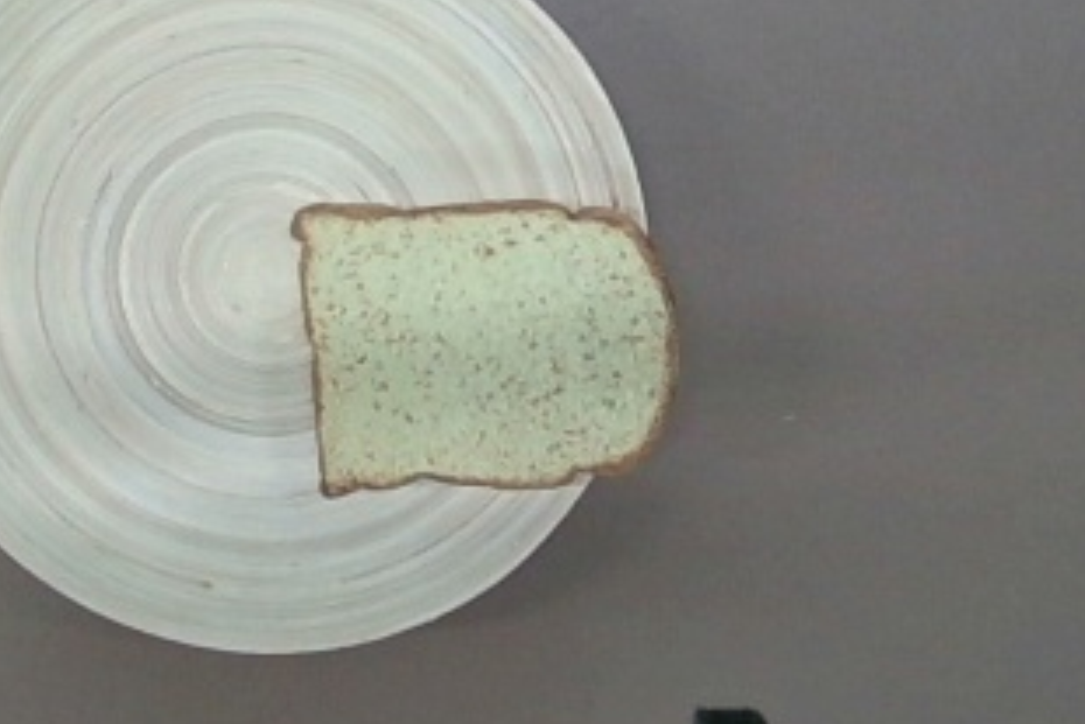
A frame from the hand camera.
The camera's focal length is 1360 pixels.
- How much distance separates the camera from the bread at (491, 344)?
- I'd estimate 519 mm.
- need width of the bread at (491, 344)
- That'd be about 142 mm.
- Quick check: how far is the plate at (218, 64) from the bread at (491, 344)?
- ~153 mm
